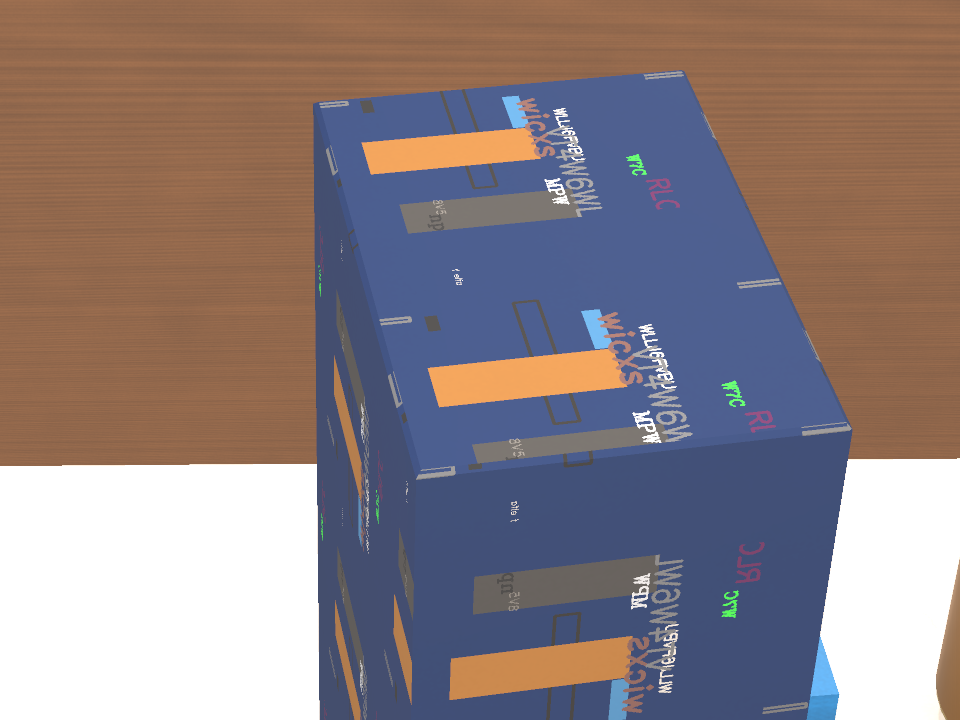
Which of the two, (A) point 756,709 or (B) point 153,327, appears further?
(B) point 153,327

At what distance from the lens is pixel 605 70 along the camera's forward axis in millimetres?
946

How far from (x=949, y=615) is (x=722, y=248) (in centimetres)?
18.4

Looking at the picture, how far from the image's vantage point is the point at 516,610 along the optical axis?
0.374 m

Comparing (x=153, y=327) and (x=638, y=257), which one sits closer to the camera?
(x=638, y=257)

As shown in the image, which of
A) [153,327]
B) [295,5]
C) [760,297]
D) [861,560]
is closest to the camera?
[760,297]

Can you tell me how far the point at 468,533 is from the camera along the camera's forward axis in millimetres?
363

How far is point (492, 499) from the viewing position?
1.180ft

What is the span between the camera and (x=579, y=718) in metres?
0.391

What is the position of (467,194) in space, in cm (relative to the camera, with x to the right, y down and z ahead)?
(-0.2, -2.5, 40.3)

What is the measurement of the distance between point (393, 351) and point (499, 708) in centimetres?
5.5

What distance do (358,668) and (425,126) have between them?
91mm

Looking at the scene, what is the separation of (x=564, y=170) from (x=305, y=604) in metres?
0.202

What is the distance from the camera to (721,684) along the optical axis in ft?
1.288

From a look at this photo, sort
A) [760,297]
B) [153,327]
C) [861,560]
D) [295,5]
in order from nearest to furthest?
[760,297], [861,560], [295,5], [153,327]

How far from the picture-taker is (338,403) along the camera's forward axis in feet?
1.410

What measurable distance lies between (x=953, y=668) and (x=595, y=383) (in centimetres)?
20.8

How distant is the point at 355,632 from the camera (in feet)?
1.442

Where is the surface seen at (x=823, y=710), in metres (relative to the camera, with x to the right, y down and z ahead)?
(0.068, 0.070, 0.532)

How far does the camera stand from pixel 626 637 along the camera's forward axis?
1.254 ft

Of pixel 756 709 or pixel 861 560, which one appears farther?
pixel 861 560

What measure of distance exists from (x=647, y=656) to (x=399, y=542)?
40mm

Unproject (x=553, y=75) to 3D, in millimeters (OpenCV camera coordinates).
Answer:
(26, -101, 946)
